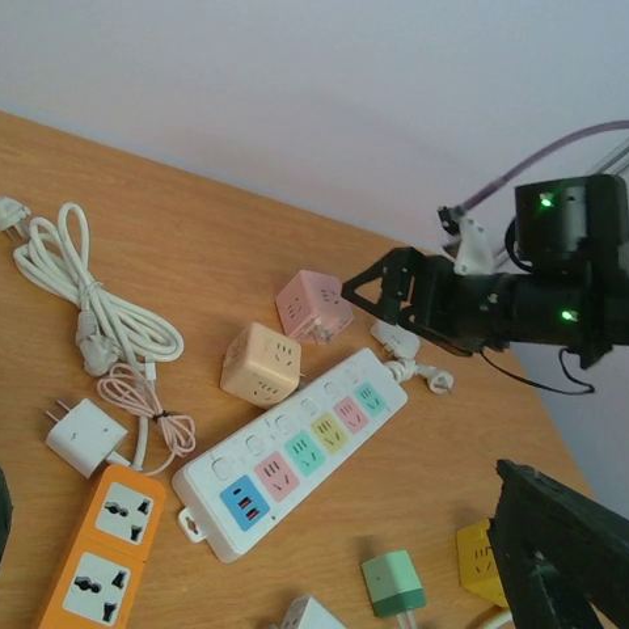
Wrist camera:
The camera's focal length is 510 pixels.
Straight-line range from the fingertips to the tan cube plug @ (261, 370): 36.6 centimeters.
Measured along the approach axis, the fingertips are short of the long white power strip @ (245, 484) by 23.8 centimeters.
The lateral move that lines the hand up with the long white power strip @ (245, 484) is 0.3 centimeters left.
